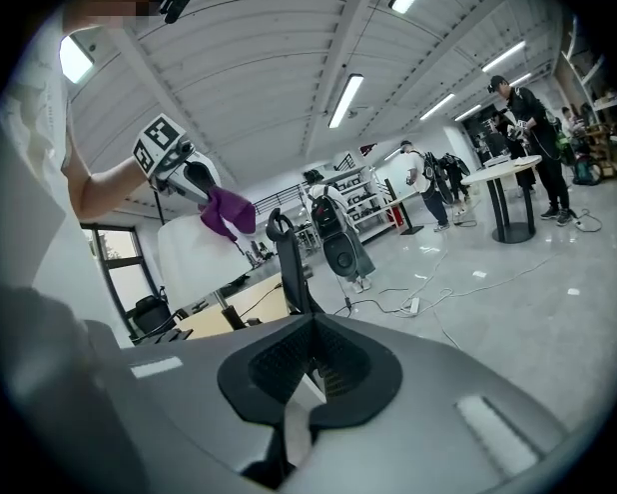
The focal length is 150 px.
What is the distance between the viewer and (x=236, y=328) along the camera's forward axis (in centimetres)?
34.2

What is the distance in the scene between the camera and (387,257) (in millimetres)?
2291

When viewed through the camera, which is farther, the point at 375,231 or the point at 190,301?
the point at 375,231

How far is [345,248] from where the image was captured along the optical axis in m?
1.487

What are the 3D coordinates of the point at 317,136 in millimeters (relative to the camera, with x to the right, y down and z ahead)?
(207, -2584, 3041)

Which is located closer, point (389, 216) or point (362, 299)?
point (362, 299)

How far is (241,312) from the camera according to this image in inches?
26.42

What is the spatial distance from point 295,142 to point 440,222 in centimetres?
343.6

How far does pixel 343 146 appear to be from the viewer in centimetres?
373.9

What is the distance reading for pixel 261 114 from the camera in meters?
1.811

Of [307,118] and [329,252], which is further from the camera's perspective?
[307,118]

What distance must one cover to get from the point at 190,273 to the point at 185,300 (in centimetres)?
5.0

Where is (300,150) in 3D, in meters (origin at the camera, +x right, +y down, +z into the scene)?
(-0.233, -2.476, 3.471)

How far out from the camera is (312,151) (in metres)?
3.686

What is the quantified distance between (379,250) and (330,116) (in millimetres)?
2779

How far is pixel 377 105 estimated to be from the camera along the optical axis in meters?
2.367

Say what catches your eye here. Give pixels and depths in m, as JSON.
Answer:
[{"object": "hanging cloth", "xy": [227, 213], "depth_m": 0.276}]

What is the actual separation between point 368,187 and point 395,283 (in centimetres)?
306.2
